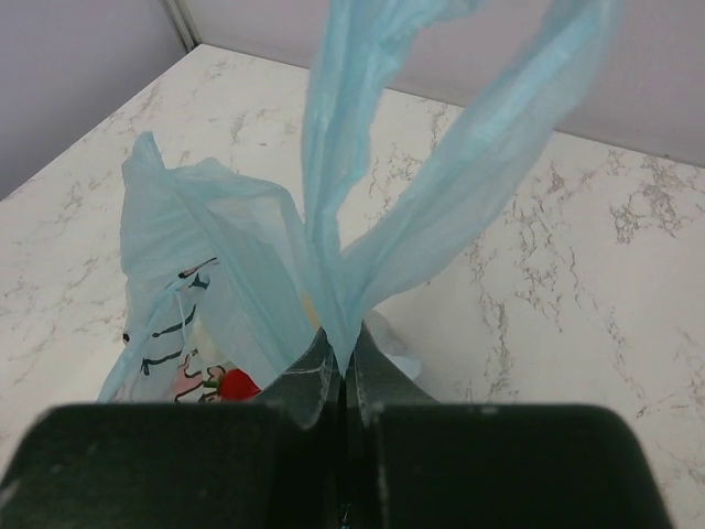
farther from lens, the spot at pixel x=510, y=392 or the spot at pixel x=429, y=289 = spot at pixel x=429, y=289
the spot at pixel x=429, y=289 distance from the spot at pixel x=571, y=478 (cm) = 40.4
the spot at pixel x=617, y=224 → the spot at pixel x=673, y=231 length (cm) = 5.1
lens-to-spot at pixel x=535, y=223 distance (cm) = 45.5
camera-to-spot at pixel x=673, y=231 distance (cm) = 42.5
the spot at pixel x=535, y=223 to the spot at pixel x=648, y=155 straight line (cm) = 16.5
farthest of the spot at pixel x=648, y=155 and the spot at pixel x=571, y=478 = spot at pixel x=648, y=155
